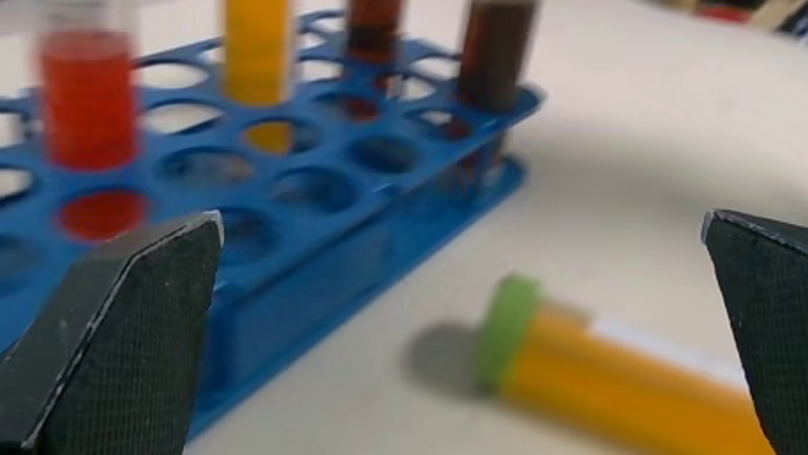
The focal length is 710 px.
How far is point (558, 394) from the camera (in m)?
0.211
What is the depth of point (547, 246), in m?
0.291
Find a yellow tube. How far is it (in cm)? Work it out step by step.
Location: (574, 367)
Edge pixels: (625, 443), (668, 350)
Size in the image = √((668 - 625)² + (443 - 350)²) = 102 px
Real size ≈ 3.1 cm
Depth = focal length × real size / size in the image = 710 × 3.1 / 102 = 21.6 cm
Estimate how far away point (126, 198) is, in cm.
21.3
